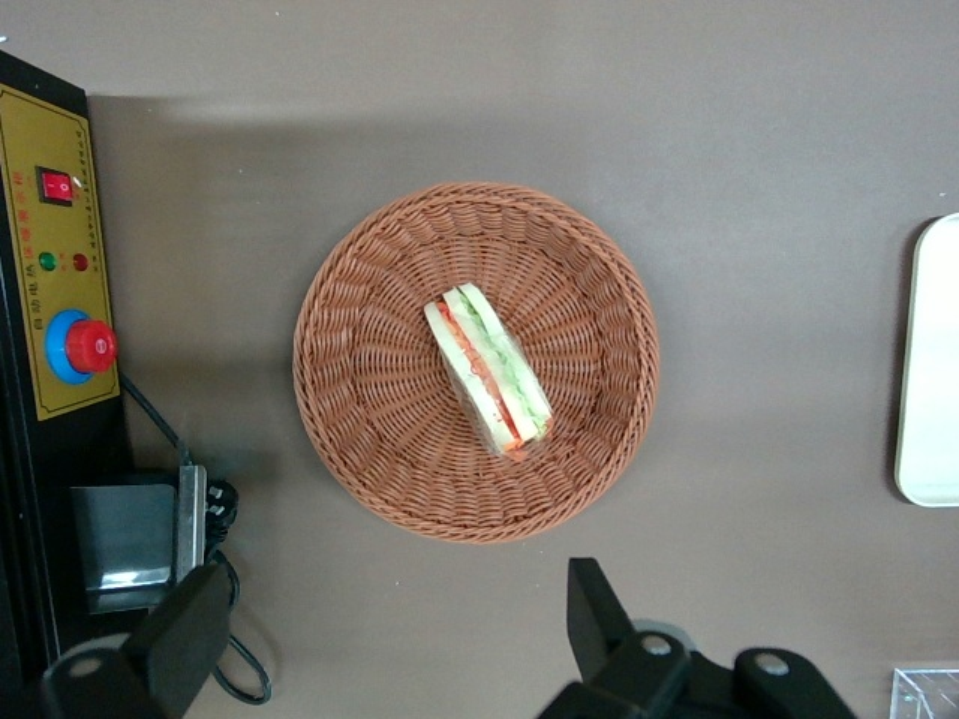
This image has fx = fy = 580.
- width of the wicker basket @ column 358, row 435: 29 centimetres
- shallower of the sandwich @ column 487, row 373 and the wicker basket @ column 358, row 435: the sandwich
